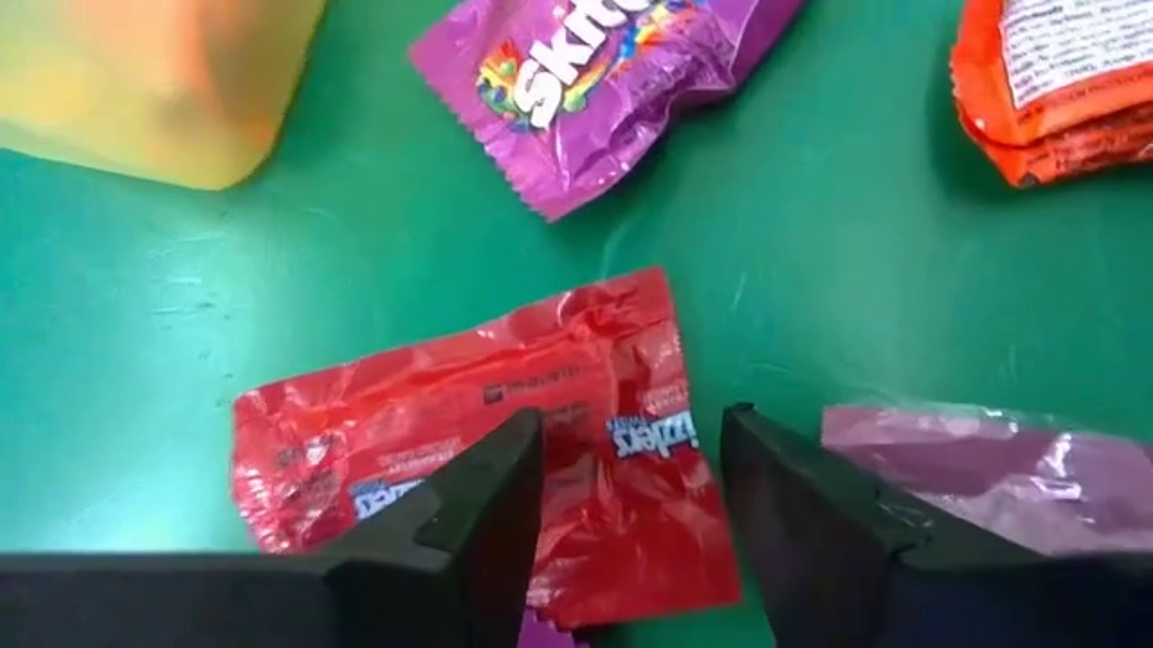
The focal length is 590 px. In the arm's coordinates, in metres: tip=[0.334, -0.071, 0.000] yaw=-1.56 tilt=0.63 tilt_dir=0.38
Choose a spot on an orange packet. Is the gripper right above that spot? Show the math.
Orange packet: at (1054, 81)
Where the gripper would land: (635, 431)
Gap right in the picture: about 0.073 m
Gap up in the picture: about 0.054 m
Picture right, in the arm's axes = (cos(yaw), sin(yaw)) = (cos(-1.56), sin(-1.56)) = (0.011, -1.000)
Picture up, in the arm's axes = (-sin(yaw), cos(yaw)) = (1.000, 0.011)
Move = gap right * picture right + gap up * picture up = 0.073 * (0.011, -1.000) + 0.054 * (1.000, 0.011) = (0.055, -0.072) m
New position = tip + move = (0.334, -0.071) + (0.055, -0.072) = (0.389, -0.143) m
Distance to move = sqrt(0.055^2 + (-0.072)^2) = 0.091 m
Lined up (within 0.02 m)? 0.091 >= 0.02, so no
